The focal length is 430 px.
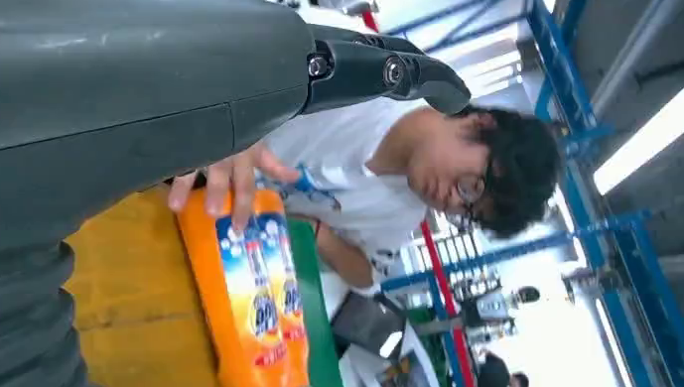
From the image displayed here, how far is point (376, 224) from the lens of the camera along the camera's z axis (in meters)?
0.885

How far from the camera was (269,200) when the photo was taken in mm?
549

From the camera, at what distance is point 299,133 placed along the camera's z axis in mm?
797

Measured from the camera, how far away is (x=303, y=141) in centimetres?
79.4

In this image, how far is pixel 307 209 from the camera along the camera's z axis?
2.844ft

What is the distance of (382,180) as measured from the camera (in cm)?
77.5

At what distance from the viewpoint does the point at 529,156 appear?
1.973 ft

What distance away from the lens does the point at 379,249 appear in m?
0.953

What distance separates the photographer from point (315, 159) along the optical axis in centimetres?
78.7
